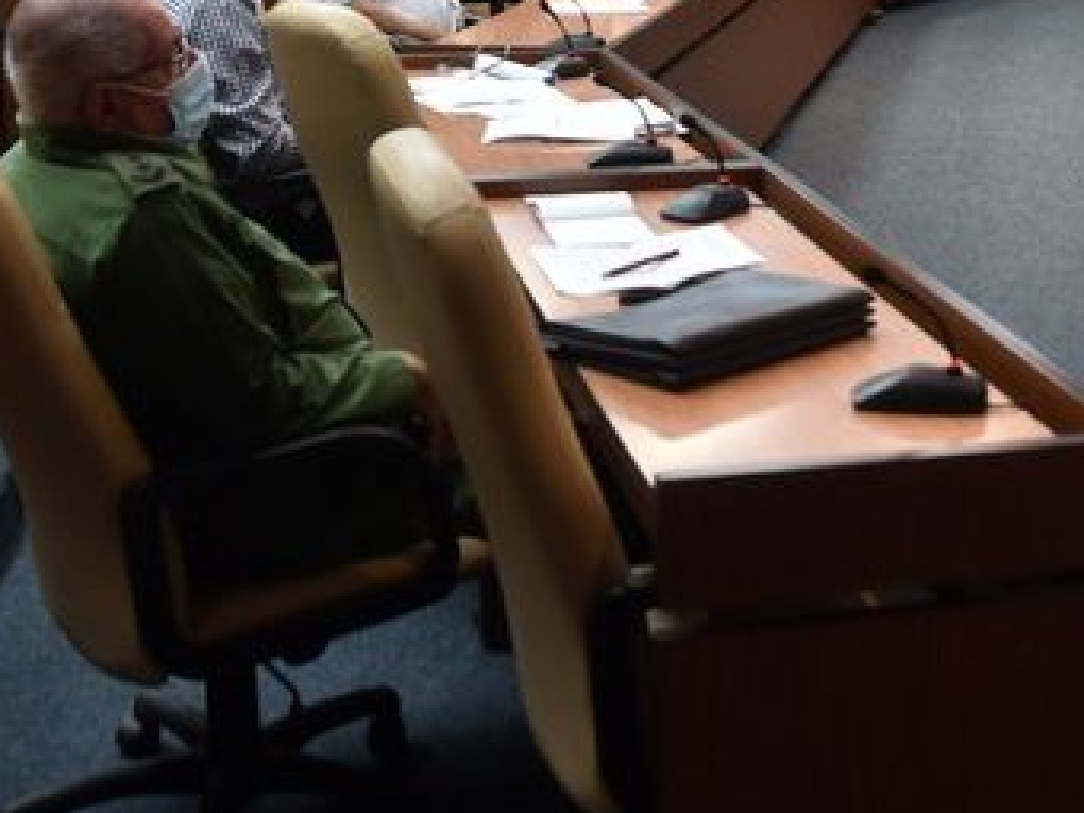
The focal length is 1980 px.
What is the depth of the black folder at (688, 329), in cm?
205.3
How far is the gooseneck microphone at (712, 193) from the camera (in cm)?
261.5
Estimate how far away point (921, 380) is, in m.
1.845
